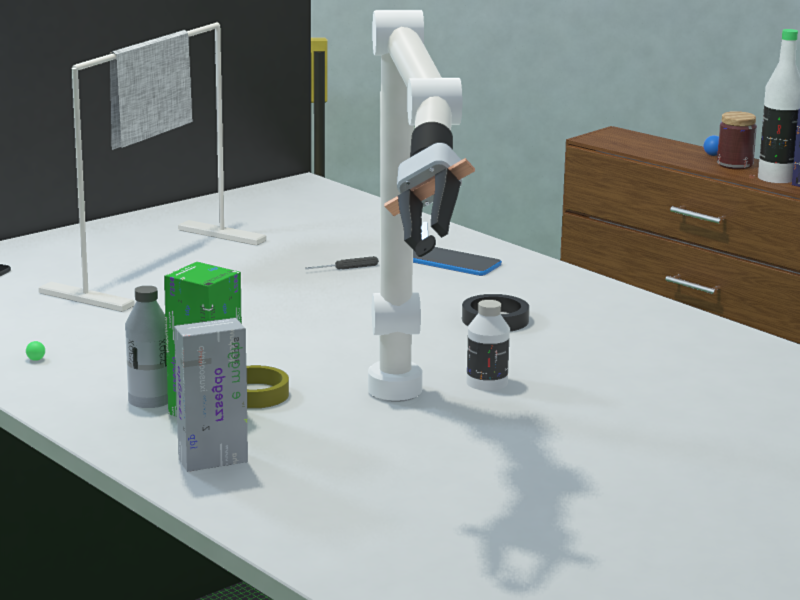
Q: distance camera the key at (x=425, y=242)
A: Approx. 2.0 metres
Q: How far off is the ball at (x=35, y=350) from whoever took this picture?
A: Approx. 2.5 metres
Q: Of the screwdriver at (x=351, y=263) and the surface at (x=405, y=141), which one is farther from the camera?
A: The screwdriver at (x=351, y=263)
